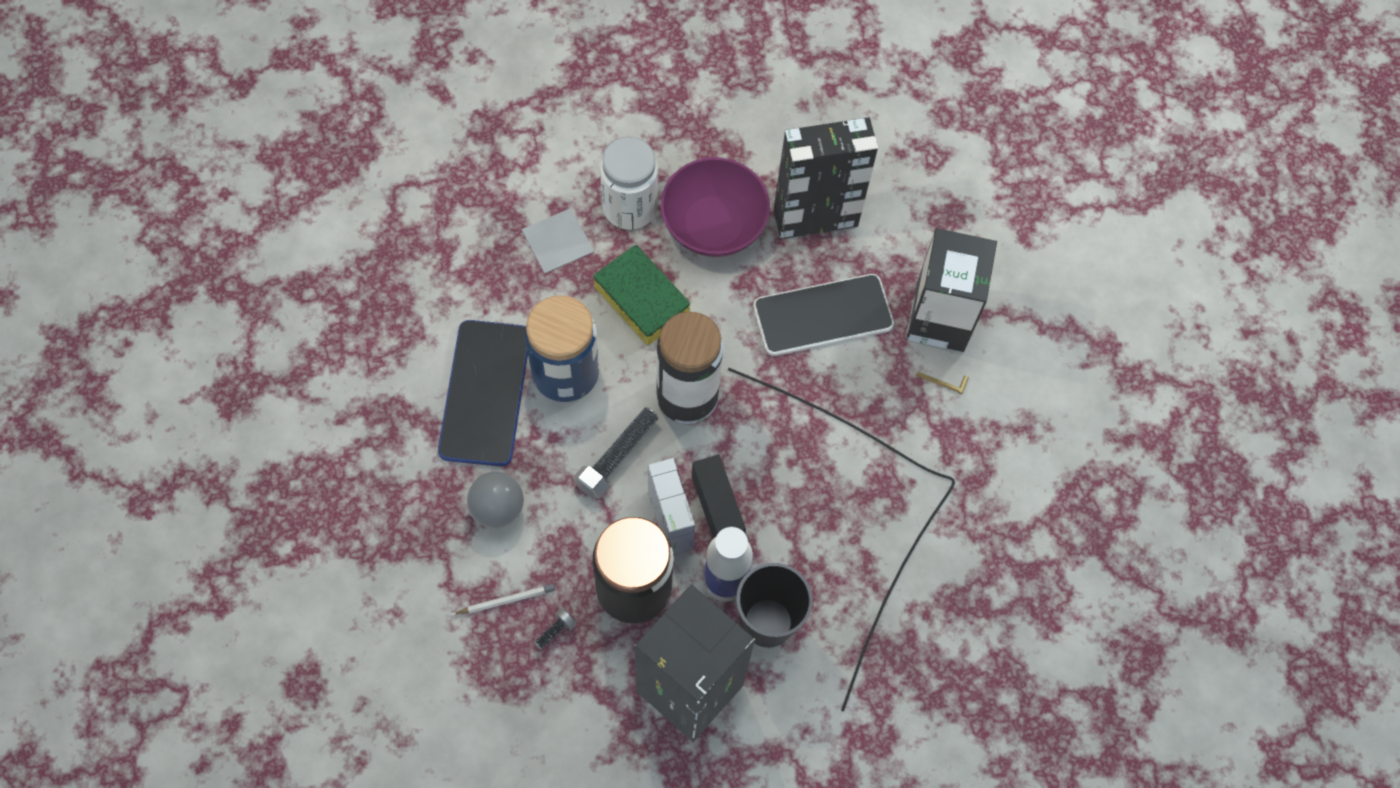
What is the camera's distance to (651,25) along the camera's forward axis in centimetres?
186.2

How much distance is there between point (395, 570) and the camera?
5.277 feet

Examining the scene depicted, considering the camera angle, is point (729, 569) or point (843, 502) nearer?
point (729, 569)

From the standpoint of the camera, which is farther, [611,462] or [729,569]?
[611,462]

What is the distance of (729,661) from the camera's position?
138.6 centimetres

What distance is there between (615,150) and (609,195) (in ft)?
0.17

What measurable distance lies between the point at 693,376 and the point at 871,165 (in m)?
0.30

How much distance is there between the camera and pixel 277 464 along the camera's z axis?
164.7cm

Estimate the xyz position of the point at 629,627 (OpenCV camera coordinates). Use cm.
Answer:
(-7.0, 23.2, 159.4)

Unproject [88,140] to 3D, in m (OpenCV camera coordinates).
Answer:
(-0.679, -0.281, 1.783)

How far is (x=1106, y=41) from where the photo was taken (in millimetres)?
1872

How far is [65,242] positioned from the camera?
1735mm

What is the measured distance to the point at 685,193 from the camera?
1.76m

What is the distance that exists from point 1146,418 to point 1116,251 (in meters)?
0.20

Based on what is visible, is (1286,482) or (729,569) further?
(1286,482)

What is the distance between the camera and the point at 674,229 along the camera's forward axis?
1741 millimetres

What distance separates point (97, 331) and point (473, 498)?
45.9 cm
